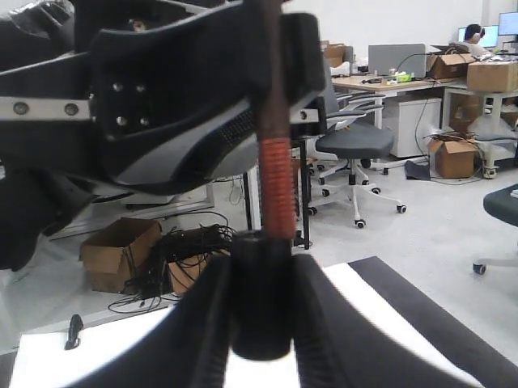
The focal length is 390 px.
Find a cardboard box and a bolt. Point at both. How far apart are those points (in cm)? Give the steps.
Cardboard box: at (114, 255), depth ≈ 198.8 cm
Bolt: at (20, 108), depth ≈ 13.9 cm
Difference across the image ≈ 76.9 cm
Depth difference = 198.8 - 13.9 = 184.9 cm
Distance = √(difference across the image² + depth difference²) = √(76.9² + 184.9²) = 200.3 cm
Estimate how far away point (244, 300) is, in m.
0.107
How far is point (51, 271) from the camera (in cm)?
234.4
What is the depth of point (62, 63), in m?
0.145
